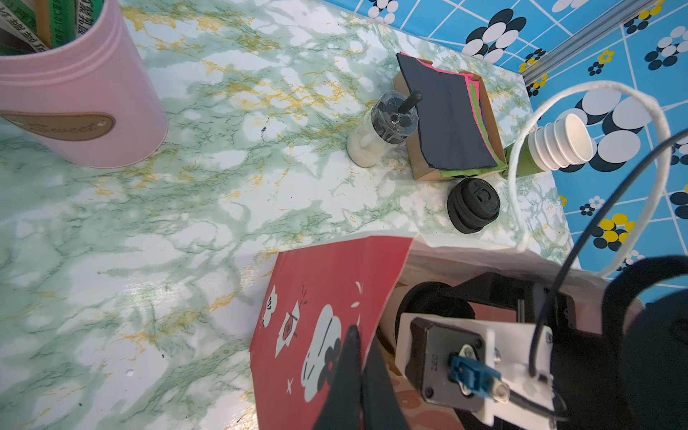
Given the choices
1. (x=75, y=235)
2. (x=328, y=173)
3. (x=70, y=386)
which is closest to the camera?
(x=70, y=386)

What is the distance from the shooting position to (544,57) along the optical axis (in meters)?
0.73

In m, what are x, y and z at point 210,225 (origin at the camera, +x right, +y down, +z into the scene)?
(-0.177, 0.030, 0.287)

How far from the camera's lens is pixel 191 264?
270 mm

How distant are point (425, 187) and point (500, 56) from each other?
21.07 inches

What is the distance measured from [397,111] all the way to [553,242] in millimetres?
578

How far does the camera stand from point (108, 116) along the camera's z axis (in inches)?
7.71

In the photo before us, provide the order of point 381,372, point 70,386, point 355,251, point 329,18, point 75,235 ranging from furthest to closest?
point 329,18, point 75,235, point 70,386, point 355,251, point 381,372

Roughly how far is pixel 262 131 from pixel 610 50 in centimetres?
89.7

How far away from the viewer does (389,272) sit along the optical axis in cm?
8.7

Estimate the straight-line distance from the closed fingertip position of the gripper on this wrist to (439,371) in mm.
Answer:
53

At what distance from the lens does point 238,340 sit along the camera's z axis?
273 millimetres

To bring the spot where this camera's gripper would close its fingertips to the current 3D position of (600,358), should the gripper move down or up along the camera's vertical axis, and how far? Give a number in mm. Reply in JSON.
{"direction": "down", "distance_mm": 31}

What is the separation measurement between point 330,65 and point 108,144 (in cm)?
32.4

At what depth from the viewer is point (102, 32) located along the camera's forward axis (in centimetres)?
15.6

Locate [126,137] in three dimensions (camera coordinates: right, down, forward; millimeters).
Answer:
(-220, -54, 227)

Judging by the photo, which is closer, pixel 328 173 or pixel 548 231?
pixel 328 173

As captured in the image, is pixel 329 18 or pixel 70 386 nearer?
pixel 70 386

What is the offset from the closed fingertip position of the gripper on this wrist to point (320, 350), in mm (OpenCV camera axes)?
(-17, 16, 19)

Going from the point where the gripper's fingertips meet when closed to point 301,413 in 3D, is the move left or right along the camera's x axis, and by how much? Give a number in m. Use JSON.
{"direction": "left", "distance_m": 0.025}

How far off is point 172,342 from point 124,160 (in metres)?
0.18

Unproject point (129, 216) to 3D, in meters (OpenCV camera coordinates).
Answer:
(-0.245, 0.017, 0.256)

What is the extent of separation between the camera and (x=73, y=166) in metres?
0.24

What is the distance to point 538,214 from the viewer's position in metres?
0.61

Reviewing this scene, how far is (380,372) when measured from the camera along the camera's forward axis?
0.07 meters

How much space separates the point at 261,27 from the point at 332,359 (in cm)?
44.5

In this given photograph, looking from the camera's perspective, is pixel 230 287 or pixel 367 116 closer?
pixel 230 287
